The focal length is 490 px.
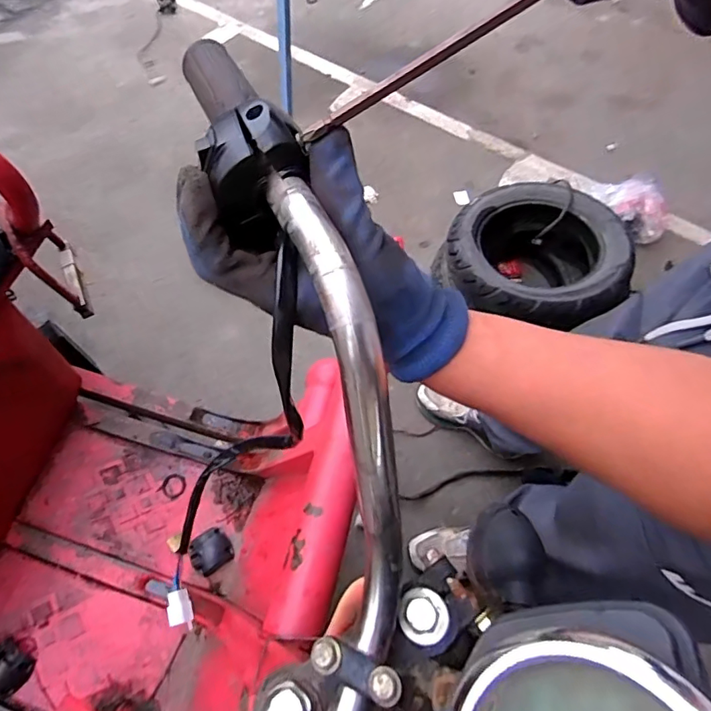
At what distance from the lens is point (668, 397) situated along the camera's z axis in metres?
0.263

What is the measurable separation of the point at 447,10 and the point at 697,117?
89.3 cm

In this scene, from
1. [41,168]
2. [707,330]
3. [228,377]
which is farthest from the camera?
[41,168]

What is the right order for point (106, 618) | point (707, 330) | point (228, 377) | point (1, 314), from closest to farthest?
point (707, 330)
point (1, 314)
point (106, 618)
point (228, 377)

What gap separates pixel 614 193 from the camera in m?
1.293

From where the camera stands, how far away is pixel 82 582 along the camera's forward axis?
705 mm

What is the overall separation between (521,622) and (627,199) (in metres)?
1.336

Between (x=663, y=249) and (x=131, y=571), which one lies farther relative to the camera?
(x=663, y=249)

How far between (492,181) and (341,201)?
136.1 centimetres

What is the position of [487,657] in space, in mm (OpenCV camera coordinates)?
(52, 125, 217)

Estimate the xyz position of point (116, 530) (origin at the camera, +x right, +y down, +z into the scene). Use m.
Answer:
(-0.390, 0.283, 0.753)

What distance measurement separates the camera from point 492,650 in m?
0.220

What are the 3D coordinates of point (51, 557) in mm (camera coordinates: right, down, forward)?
(-478, 315, 715)

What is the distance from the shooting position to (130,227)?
1290 millimetres

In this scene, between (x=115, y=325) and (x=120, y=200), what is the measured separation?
0.424m

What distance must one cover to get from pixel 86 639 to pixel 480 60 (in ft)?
6.191

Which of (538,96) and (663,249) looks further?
(538,96)

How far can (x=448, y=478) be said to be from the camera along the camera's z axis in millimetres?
1101

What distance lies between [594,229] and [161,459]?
3.319 feet

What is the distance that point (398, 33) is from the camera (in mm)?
1766

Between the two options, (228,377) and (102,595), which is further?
(228,377)

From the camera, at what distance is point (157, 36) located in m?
1.628

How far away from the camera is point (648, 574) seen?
46.4cm
